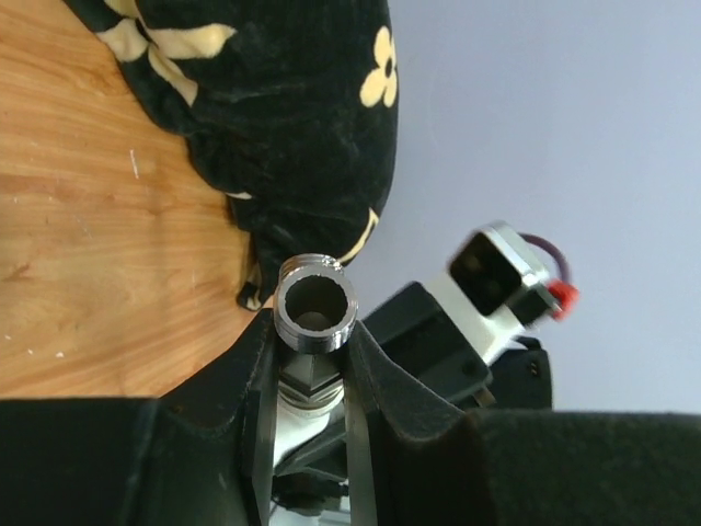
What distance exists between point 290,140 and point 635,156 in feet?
1.780

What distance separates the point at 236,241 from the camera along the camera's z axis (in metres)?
0.622

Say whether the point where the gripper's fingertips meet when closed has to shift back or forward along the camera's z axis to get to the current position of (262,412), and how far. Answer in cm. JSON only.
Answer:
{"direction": "back", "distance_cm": 5.4}

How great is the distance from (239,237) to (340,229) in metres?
0.138

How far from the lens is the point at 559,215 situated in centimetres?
76.1

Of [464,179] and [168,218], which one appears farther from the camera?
[464,179]

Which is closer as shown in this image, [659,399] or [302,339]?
[302,339]

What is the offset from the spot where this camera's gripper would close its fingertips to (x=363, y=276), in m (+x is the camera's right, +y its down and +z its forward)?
(0.033, 0.005, 0.701)

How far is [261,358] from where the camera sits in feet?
0.340

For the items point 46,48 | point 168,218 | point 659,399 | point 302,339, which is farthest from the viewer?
point 659,399

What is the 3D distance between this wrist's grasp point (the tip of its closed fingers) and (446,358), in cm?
12.8

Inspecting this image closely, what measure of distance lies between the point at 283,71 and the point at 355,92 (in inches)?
4.23

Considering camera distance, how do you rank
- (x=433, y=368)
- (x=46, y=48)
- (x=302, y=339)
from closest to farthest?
(x=302, y=339) < (x=433, y=368) < (x=46, y=48)

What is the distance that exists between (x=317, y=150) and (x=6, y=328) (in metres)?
0.330

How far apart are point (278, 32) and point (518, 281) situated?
28.2cm

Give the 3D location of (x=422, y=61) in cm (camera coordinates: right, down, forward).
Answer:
(11.7, -33.1, 78.9)

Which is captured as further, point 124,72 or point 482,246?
point 124,72

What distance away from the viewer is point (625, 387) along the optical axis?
0.762 meters

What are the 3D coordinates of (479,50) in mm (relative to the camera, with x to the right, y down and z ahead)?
(203, -336, 766)

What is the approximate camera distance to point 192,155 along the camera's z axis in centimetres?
51.3

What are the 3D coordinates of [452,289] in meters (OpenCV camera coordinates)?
(0.061, 0.016, 0.290)

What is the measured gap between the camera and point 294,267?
132mm

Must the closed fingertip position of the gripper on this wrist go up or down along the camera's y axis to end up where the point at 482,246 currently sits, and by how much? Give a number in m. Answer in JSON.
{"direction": "up", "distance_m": 0.029}

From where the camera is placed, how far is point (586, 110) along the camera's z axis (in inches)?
29.01

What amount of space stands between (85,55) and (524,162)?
62.8 cm

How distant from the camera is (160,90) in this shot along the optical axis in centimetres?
43.2

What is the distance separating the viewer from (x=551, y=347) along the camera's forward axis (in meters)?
0.783
